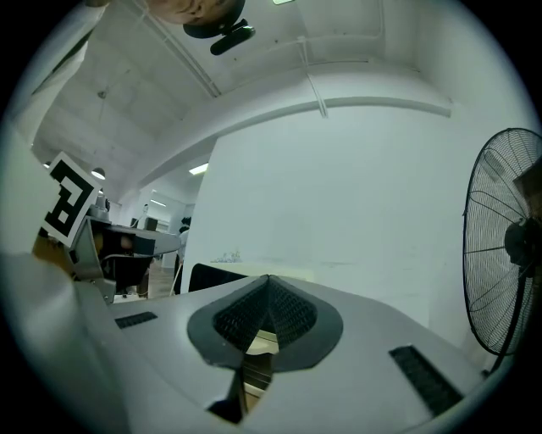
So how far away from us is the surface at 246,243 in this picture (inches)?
26.7 in
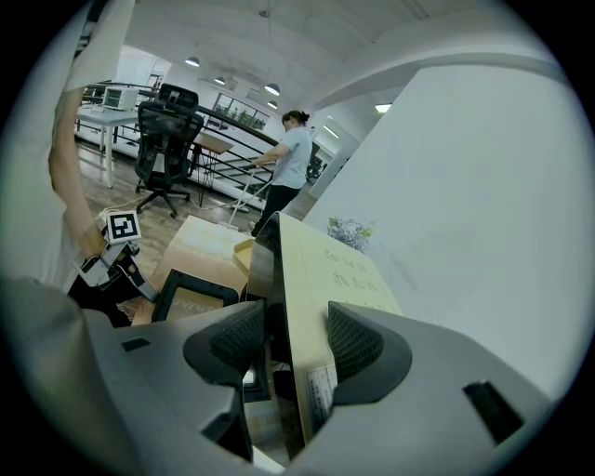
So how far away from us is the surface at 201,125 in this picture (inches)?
30.3 in
